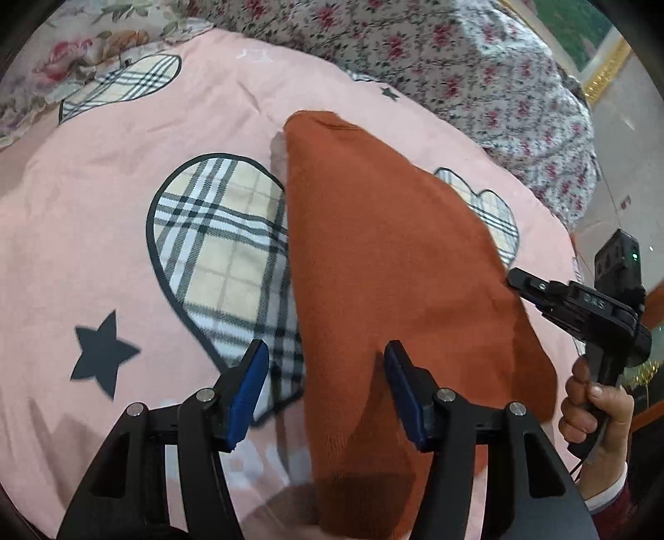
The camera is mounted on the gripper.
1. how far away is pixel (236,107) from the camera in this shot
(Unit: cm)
22.9
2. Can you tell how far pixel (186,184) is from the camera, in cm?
16.5
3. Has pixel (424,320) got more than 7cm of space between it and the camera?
Yes.
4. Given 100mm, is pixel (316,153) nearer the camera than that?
No.
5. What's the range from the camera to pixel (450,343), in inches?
6.2
